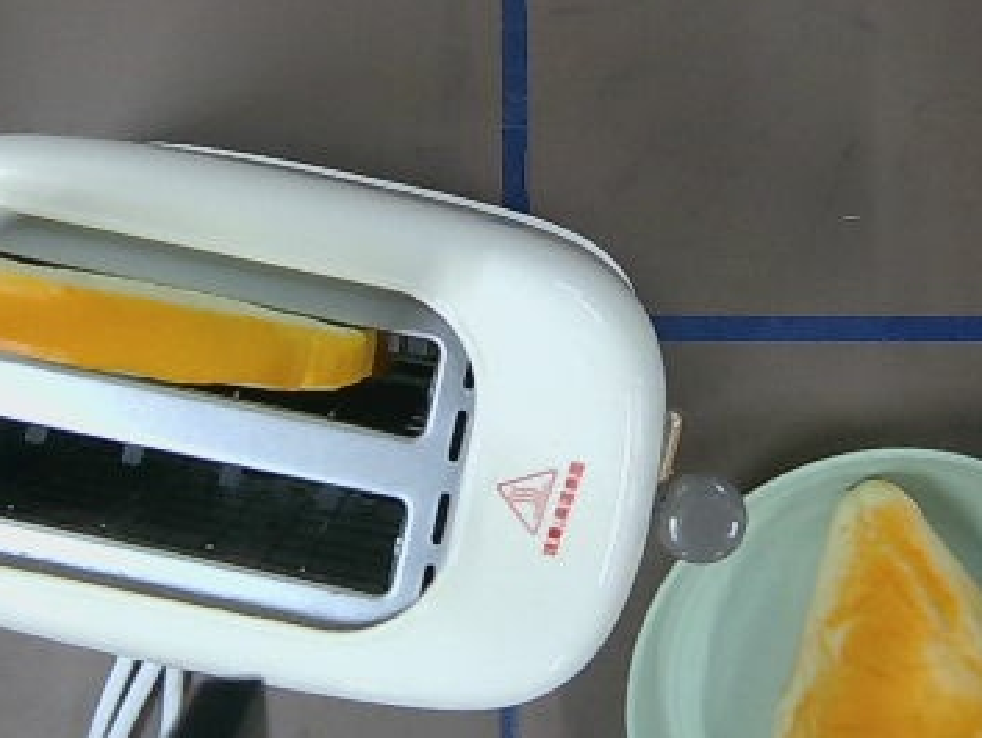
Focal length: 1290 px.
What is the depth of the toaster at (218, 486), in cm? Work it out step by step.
True span ≈ 13.3 cm
Endpoints: (183, 666), (283, 163)
Span in the image = √((283 - 183)² + (666 - 163)²) = 513 px
Distance from the camera = focal length × true span / span in the image = 1290 × 13.3 / 513 = 33.4 cm
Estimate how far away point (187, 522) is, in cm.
35.5
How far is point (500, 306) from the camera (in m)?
0.33
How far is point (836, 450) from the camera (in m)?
0.49
